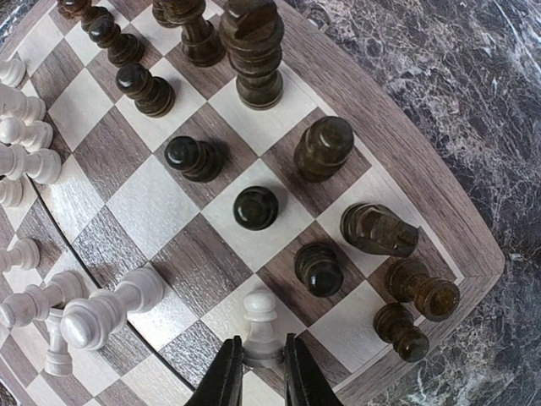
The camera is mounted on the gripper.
my fingertips and the upright white pawn @ column 260, row 326, less than 0.02 m apart? Yes or no? Yes.
